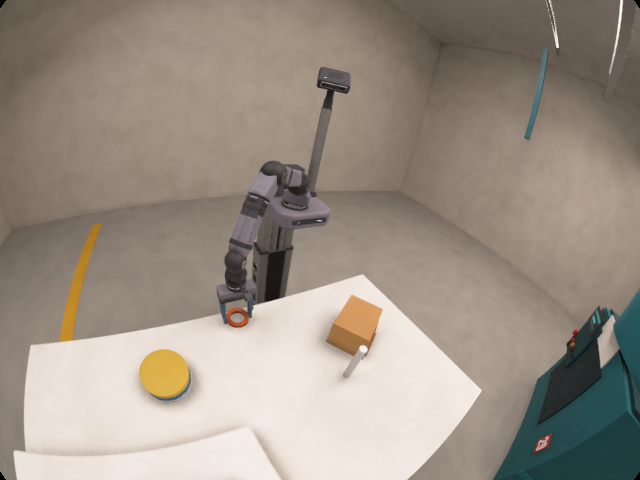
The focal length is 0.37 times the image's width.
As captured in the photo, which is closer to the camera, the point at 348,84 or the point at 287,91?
the point at 348,84

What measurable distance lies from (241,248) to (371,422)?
680 millimetres

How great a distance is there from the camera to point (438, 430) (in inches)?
21.92

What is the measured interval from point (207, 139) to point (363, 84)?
291.0 cm

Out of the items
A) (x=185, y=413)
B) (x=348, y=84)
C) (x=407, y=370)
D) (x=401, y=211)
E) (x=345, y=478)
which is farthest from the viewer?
(x=401, y=211)

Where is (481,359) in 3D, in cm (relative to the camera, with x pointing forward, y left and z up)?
(173.7, -156.9, -116.1)

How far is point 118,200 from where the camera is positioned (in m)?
2.54

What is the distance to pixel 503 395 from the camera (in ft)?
4.49

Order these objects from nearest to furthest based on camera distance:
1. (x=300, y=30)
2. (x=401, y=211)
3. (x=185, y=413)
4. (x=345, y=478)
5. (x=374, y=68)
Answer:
(x=345, y=478) → (x=185, y=413) → (x=300, y=30) → (x=374, y=68) → (x=401, y=211)

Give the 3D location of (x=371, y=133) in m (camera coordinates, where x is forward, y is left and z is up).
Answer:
(4.462, -1.053, 2.177)

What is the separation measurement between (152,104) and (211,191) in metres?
1.63

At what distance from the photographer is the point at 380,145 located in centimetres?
477.4

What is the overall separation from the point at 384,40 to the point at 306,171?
3084mm

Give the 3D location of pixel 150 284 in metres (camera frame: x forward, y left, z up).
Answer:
(1.748, 1.531, -0.402)

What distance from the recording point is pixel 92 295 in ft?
4.57

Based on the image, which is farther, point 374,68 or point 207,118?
point 374,68

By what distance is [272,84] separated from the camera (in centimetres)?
295.1

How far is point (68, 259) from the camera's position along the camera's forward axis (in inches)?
61.44

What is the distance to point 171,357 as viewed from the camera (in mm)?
568

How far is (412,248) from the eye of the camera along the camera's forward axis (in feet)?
11.04

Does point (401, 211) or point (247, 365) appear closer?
point (247, 365)

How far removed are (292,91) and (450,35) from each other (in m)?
3.94

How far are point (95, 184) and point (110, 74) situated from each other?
1513 mm
